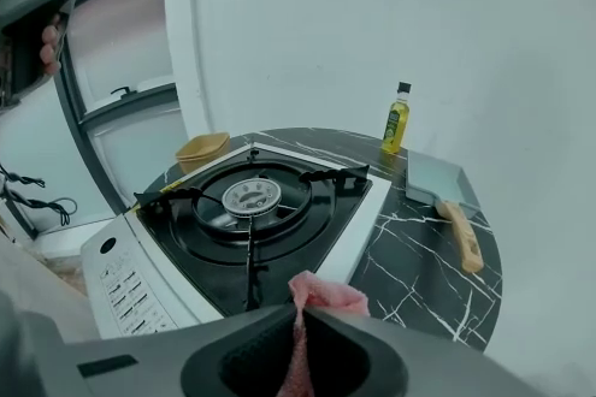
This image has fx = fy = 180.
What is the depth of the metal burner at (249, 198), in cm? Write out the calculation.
Actual span ≈ 6.8 cm
Edge pixels: (223, 204), (281, 191)
Span in the image = √((281 - 223)² + (204 - 191)²) = 59 px
Depth = focal length × actual span / span in the image = 180 × 6.8 / 59 = 20.7 cm
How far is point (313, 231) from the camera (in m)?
0.16
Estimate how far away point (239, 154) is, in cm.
28.6
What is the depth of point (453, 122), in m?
0.54
